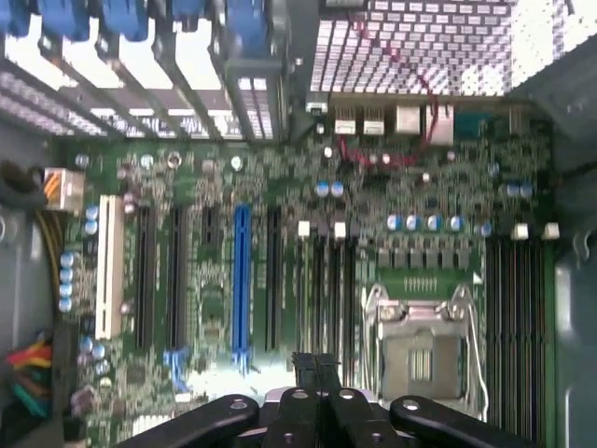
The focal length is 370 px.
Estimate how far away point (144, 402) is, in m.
0.23
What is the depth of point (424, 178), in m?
0.23
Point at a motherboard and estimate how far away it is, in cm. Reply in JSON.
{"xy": [216, 260], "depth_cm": 23.7}
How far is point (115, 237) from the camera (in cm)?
22.5
